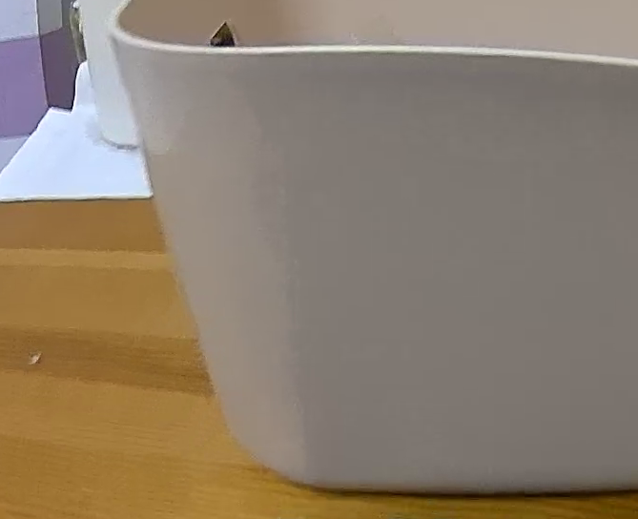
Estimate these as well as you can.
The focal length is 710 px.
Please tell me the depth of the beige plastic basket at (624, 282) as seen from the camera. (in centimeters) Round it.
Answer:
12 centimeters
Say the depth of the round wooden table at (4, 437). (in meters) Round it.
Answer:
0.21 meters
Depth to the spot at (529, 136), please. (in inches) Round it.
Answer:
4 inches
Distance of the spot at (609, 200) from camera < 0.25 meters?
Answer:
yes
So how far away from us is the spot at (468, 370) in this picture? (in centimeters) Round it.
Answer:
14 centimeters
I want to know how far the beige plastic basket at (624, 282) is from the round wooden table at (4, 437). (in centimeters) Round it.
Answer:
18 centimeters
